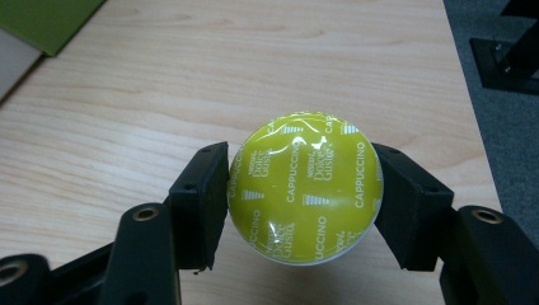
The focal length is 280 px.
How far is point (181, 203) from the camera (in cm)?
6.8
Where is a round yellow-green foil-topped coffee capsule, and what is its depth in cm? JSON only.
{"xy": [305, 182], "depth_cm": 8.1}
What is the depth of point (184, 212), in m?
0.068
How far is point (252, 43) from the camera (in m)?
0.222
